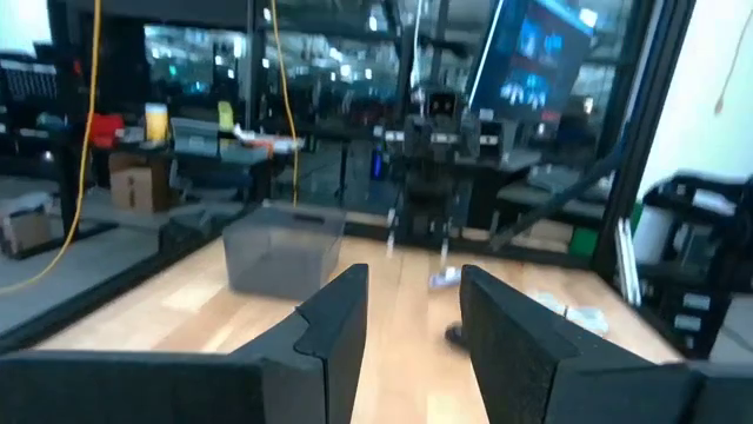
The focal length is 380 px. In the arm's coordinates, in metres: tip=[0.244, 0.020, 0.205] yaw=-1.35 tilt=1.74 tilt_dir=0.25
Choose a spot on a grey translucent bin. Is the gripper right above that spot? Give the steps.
Grey translucent bin: at (282, 254)
Where the gripper would land: below the image
Error right in the image ≈ -0.124 m
Error up in the image ≈ 0.377 m
Image right, in the arm's axes = (cos(yaw), sin(yaw)) = (cos(-1.35), sin(-1.35)) = (0.219, -0.976)
Image up, in the arm's axes = (-sin(yaw), cos(yaw)) = (0.976, 0.219)
Move = error right · image right + error up · image up = -0.124 · (0.219, -0.976) + 0.377 · (0.976, 0.219) = (0.341, 0.204) m
Goal = tip + move = (0.244, 0.020) + (0.341, 0.204) = (0.585, 0.224) m
Length of the move = √(0.341² + 0.204²) = 0.397 m
Lined up (within 0.02 m)? 0.397 ≥ 0.02, so no
